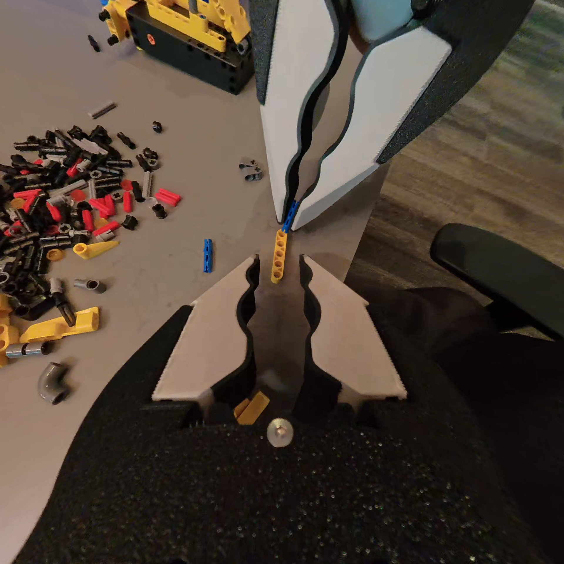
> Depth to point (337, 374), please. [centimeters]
6.9 centimeters
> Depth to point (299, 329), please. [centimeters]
15.5 centimeters
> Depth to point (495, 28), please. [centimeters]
7.3 centimeters
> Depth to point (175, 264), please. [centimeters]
16.0 centimeters
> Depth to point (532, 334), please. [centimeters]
64.1 centimeters
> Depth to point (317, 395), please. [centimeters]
7.6 centimeters
